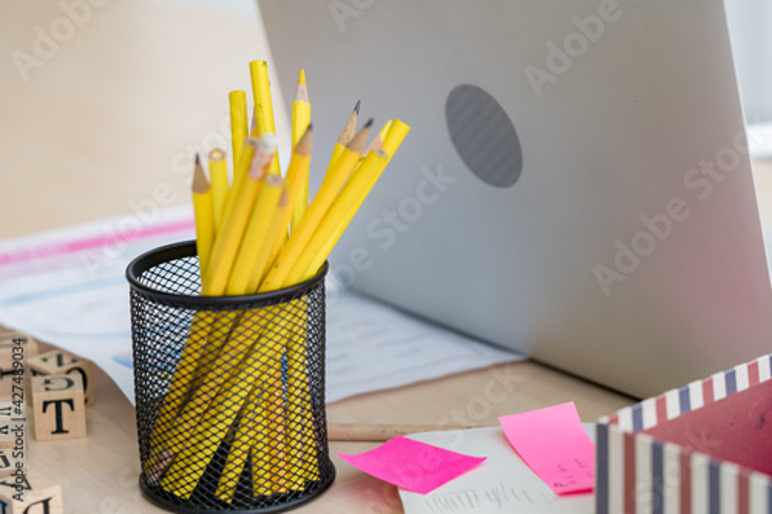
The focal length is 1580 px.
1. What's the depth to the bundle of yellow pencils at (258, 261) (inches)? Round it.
25
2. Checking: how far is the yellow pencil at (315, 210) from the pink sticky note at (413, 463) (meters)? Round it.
0.13
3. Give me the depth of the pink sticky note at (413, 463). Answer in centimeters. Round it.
68
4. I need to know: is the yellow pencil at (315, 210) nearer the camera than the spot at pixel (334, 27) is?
yes
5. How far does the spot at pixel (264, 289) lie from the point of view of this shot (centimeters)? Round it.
64
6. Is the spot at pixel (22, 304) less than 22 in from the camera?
no
